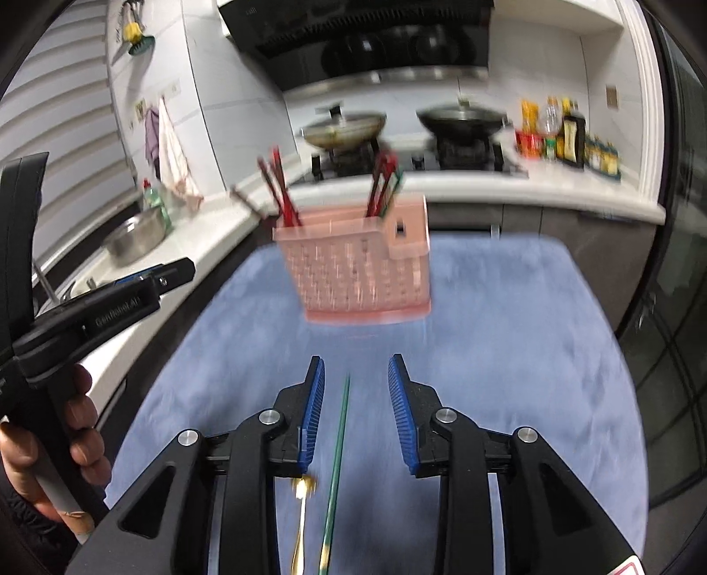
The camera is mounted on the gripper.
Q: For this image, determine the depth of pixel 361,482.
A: Approximately 0.217 m.
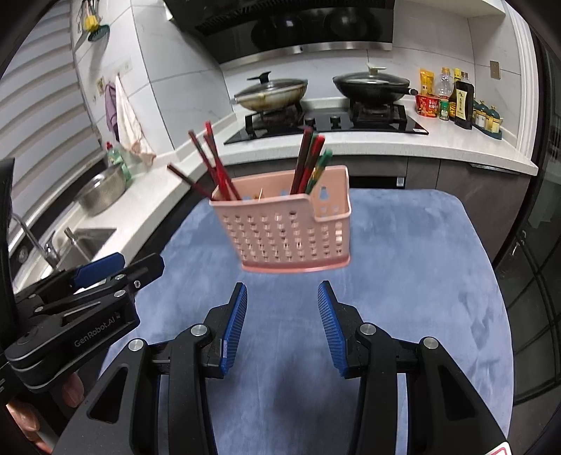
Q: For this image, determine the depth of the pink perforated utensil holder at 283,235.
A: Approximately 0.296 m.
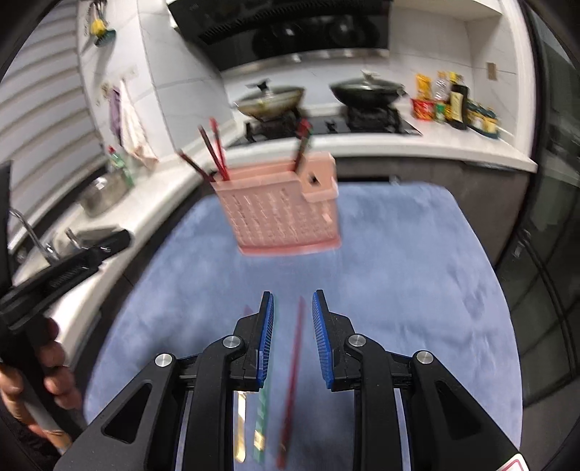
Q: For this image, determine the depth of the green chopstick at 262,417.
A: Approximately 0.201 m.
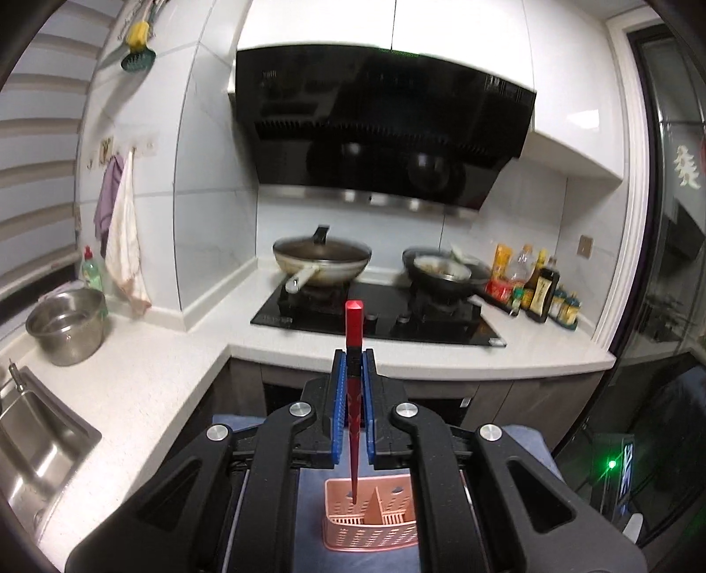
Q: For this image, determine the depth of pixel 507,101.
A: Approximately 0.552 m.
